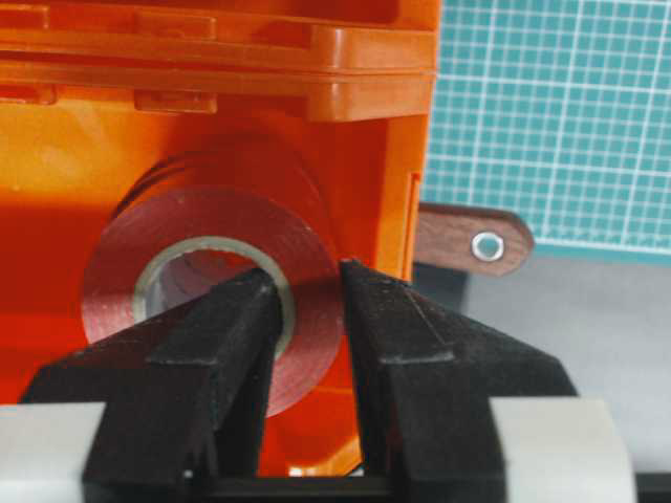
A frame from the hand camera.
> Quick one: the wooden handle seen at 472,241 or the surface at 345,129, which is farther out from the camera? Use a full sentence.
Looking at the surface at 345,129 and the wooden handle seen at 472,241, the one further back is the wooden handle seen at 472,241.
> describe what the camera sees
Two dark gripper fingers are at a reddish roll of tape in an orange plastic container, with a wooden handle and a teal gridded mat off to the right.
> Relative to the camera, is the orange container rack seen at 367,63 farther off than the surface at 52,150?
no
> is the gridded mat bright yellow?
No, the gridded mat is teal with white lines.
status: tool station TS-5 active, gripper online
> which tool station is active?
TS-5
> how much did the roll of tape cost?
Can't tell from the photo.
